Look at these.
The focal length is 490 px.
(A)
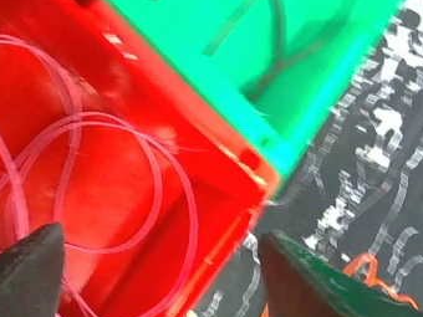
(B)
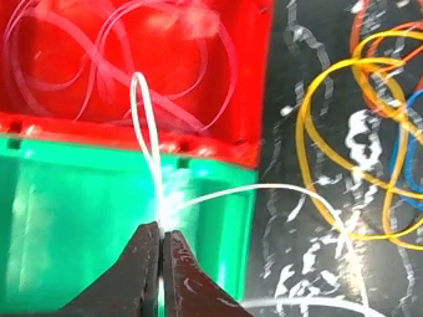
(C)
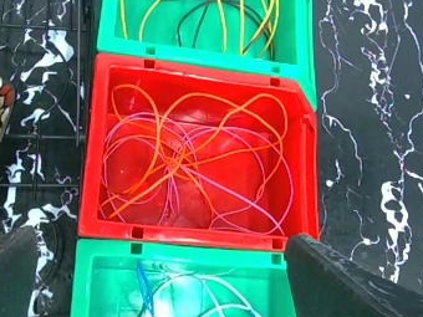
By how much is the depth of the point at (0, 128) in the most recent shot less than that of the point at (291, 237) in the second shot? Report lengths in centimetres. 4.9 centimeters
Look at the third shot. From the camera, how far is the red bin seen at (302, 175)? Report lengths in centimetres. about 36.6 centimeters
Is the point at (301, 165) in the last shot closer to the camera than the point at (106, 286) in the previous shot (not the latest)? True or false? false
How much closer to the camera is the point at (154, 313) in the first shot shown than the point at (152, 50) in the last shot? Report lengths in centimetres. 9.1 centimeters
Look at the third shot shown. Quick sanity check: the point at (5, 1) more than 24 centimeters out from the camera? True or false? true
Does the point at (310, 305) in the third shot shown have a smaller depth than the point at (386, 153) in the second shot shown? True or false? true
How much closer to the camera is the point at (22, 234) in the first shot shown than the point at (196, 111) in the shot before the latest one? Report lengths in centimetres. 11.3 centimeters
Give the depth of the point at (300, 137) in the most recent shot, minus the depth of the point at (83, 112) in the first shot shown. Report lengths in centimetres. 14.3 centimeters
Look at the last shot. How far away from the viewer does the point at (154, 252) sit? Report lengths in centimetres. about 28.6 centimeters
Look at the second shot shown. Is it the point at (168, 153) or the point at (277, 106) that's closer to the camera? the point at (168, 153)
